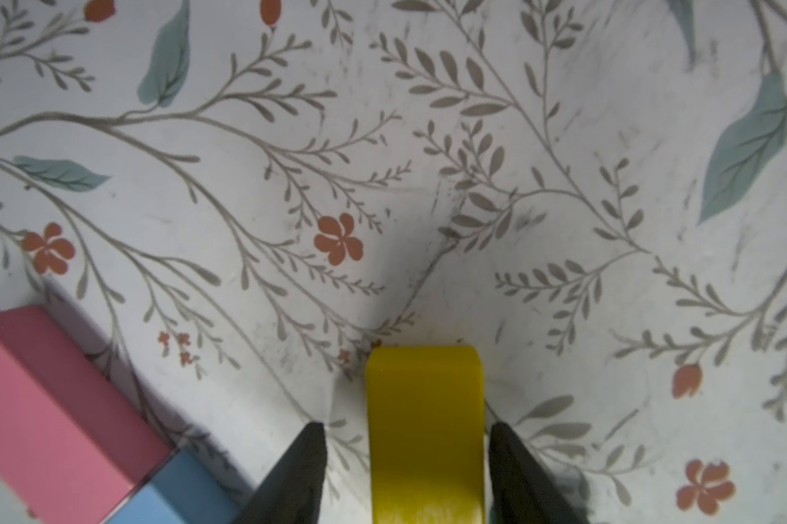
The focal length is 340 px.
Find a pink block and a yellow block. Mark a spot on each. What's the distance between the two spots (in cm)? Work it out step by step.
Pink block: pixel (16, 387), depth ~ 9.1 cm
Yellow block: pixel (423, 383), depth ~ 8.6 cm
Offset across the image ~ 11.0 cm
Depth offset = 9.1 - 8.6 = 0.5 cm
Straight-line distance = sqrt(offset across the image**2 + depth offset**2) = sqrt(11.0**2 + 0.5**2) = 11.0 cm
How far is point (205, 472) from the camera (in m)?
0.105
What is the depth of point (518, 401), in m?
0.100
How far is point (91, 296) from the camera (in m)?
0.104
